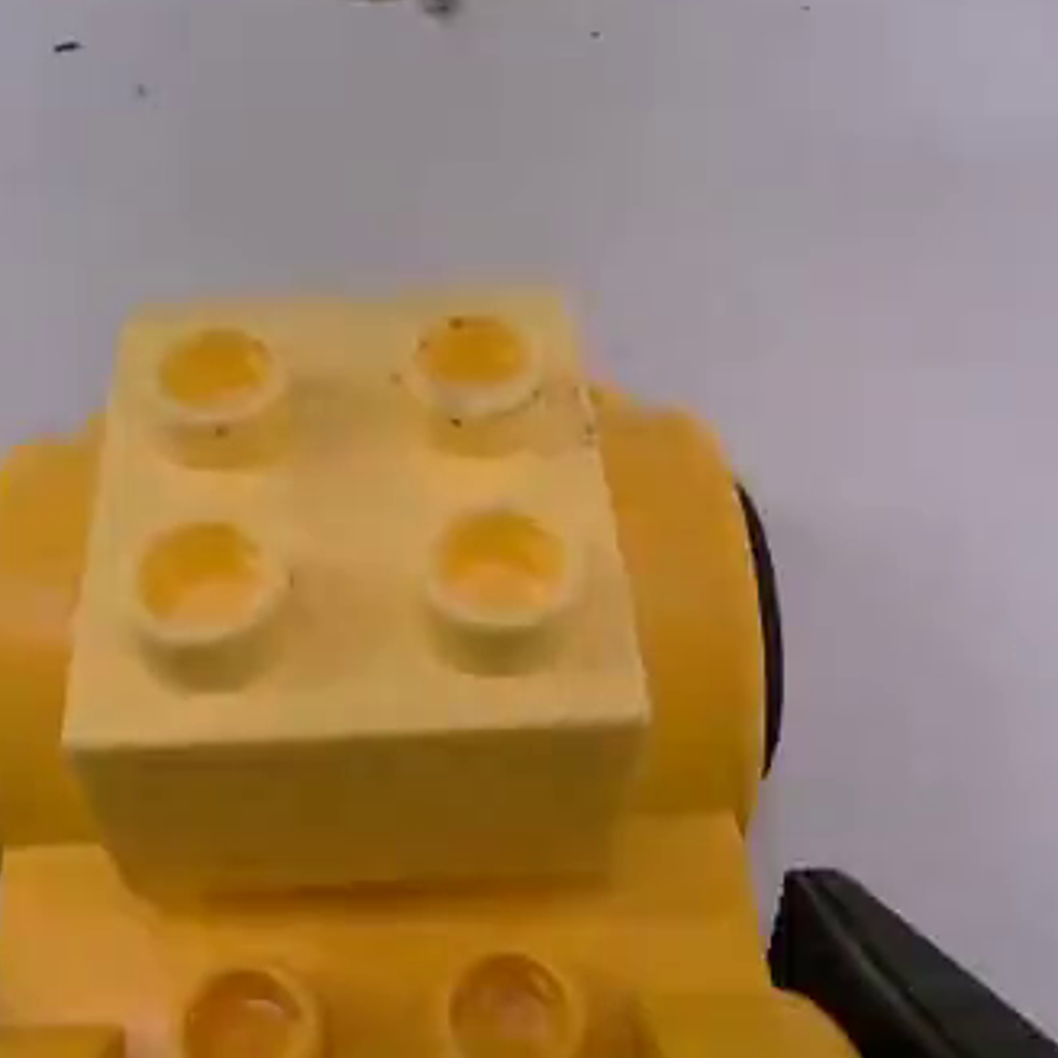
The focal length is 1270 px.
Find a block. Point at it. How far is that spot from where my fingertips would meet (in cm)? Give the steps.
Where the fingertips would meet: at (409, 949), depth: about 9.5 cm
Block: at (356, 666), depth: about 7.0 cm
Forward = object depth - fingertip depth = 7.0 - 9.5 = -2.5 cm
Right of the fingertips: about -0.3 cm
Down from the fingertips: about -2.5 cm
Straight-line distance = sqrt(forward^2 + right^2 + down^2) = sqrt((-2.5)^2 + (-0.3)^2 + (-2.5)^2) = 3.5 cm
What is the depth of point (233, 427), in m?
0.078
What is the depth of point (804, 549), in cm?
12.4
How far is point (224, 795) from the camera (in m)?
0.071
